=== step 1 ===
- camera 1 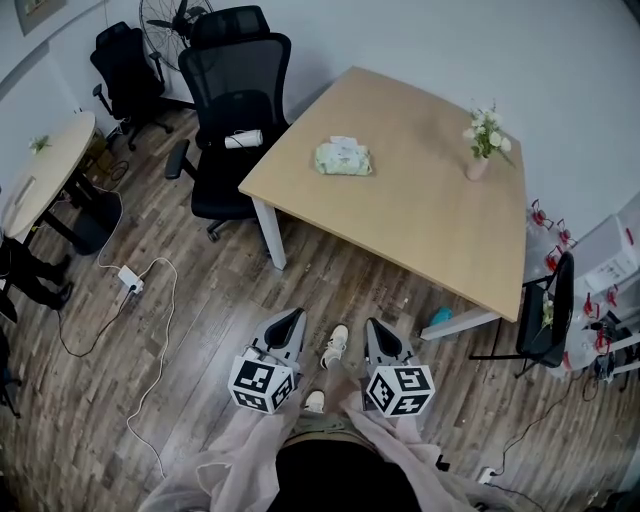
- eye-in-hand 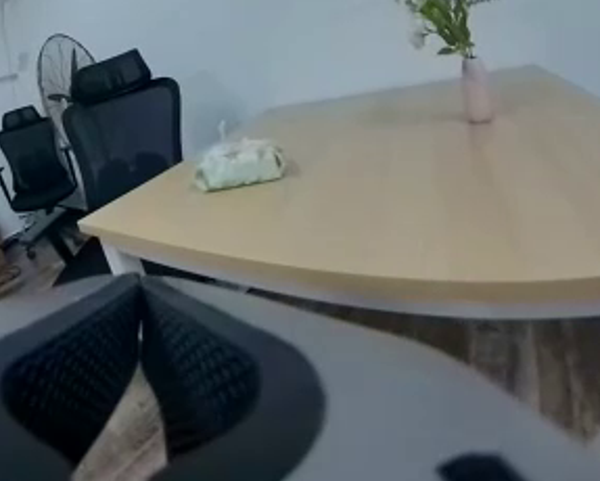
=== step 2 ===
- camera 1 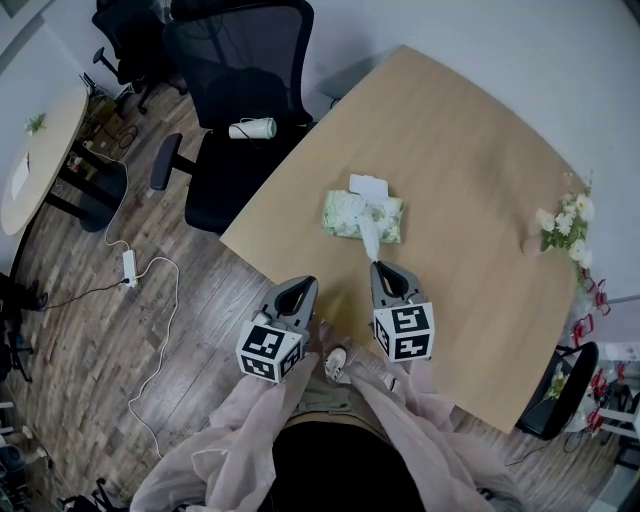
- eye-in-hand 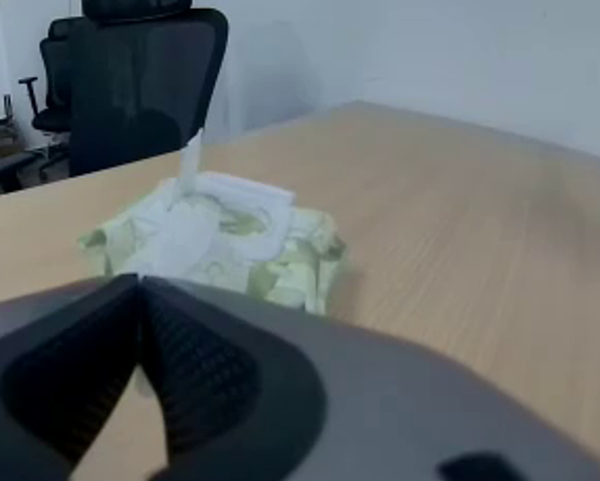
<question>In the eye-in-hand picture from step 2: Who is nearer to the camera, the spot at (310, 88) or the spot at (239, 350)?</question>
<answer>Of the spot at (239, 350) and the spot at (310, 88), the one nearer the lens is the spot at (239, 350).</answer>
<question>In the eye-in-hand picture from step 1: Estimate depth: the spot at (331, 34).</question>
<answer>The spot at (331, 34) appears at a camera distance of 1.06 m.</answer>
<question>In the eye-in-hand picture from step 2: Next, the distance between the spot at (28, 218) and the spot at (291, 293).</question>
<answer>Measured in 3D, the distance from the spot at (28, 218) to the spot at (291, 293) is 0.29 m.</answer>
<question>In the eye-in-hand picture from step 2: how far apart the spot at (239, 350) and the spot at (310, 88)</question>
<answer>Between the spot at (239, 350) and the spot at (310, 88), the distance is 0.99 m.</answer>
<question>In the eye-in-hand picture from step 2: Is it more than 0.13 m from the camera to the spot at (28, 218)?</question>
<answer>Yes</answer>
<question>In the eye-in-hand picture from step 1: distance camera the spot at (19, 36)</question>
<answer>The photo places the spot at (19, 36) at a depth of 1.43 m.</answer>
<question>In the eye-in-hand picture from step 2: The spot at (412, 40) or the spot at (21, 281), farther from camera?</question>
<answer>Between the spot at (412, 40) and the spot at (21, 281), the more distant from the lens is the spot at (412, 40).</answer>
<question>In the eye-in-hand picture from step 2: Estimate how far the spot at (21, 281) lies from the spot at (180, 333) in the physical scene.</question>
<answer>Between the spot at (180, 333) and the spot at (21, 281), the distance is 0.21 m.</answer>
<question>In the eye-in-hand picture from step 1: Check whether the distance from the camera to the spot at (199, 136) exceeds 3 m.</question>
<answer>No</answer>
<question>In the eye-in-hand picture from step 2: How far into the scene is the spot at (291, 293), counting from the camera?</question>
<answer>The camera's distance to the spot at (291, 293) comes out to 0.19 m.</answer>
